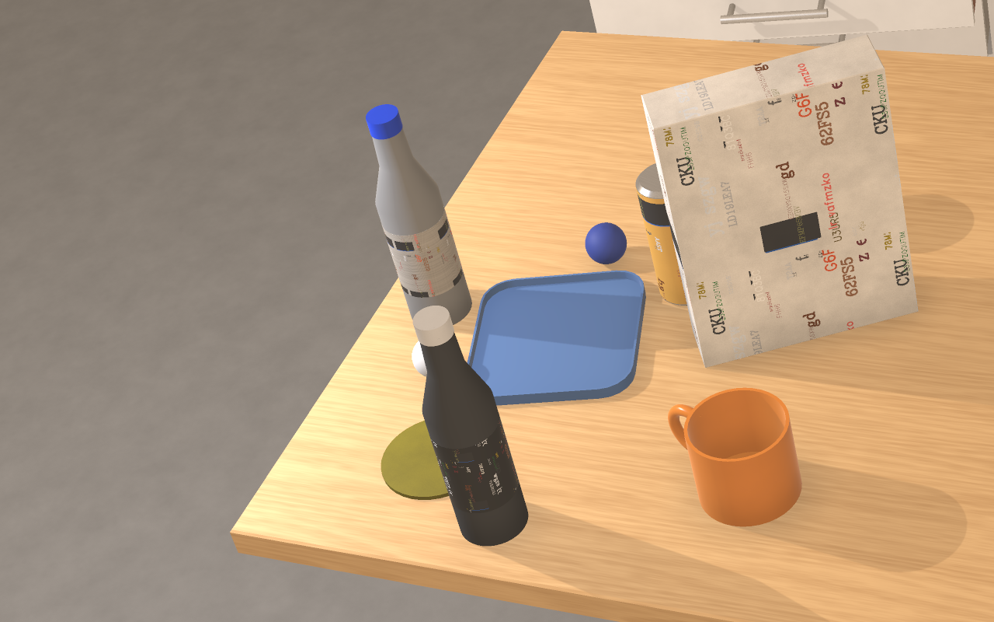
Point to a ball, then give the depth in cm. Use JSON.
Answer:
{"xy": [606, 243], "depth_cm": 220.6}

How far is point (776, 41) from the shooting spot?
122.13 inches

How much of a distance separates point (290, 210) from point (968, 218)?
1605 mm

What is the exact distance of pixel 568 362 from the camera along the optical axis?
2.13 meters

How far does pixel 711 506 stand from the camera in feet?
6.35

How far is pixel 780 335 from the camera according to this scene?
2.08m

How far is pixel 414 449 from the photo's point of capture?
208.7 cm

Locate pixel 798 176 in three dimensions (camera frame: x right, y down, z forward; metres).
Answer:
(0.255, -0.113, 1.975)

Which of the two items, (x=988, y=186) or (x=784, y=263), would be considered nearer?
(x=784, y=263)

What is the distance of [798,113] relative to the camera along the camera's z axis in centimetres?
193.5

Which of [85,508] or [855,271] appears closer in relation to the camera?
[855,271]

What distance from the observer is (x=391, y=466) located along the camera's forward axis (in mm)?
2077

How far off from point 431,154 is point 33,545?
904 millimetres

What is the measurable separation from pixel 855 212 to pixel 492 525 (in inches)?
16.16

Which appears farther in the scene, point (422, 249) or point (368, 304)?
point (368, 304)

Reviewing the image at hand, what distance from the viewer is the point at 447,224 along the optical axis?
216.8 cm

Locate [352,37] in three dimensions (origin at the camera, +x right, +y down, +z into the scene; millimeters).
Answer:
(-242, -458, 3926)

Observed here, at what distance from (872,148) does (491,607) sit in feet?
3.50
